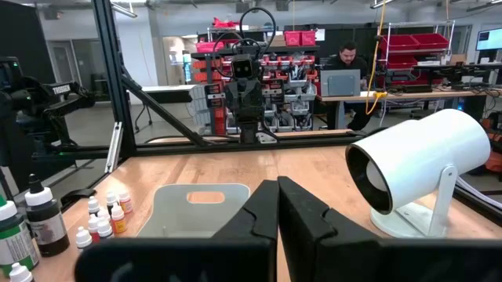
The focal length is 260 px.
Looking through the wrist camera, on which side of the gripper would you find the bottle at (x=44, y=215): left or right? left
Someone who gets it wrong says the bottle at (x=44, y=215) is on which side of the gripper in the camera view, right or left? right
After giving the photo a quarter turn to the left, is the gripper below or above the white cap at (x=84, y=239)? above
